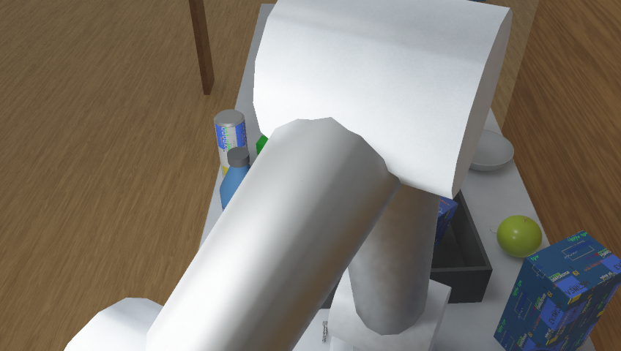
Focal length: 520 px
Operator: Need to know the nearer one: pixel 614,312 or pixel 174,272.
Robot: pixel 614,312
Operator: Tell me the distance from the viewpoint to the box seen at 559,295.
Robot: 58 cm
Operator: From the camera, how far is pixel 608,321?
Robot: 118 cm
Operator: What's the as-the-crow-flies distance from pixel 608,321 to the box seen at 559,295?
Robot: 76 cm
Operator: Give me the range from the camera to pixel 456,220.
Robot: 84 cm
